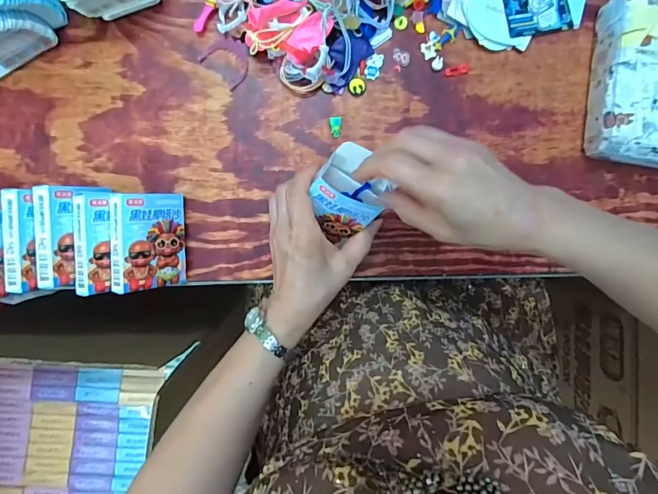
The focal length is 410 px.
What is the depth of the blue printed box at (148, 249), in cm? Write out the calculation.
Endpoints: (147, 193), (147, 289)
True size ≈ 9.4 cm
Size in the image = 289 - 193 = 96 px
Distance = focal length × true size / size in the image = 410 × 9.4 / 96 = 40.1 cm
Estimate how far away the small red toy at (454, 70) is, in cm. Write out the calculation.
Endpoints: (443, 74), (469, 68)
True size ≈ 3.1 cm
Size in the image = √((469 - 443)² + (74 - 68)²) = 27 px
Distance = focal length × true size / size in the image = 410 × 3.1 / 27 = 47.1 cm
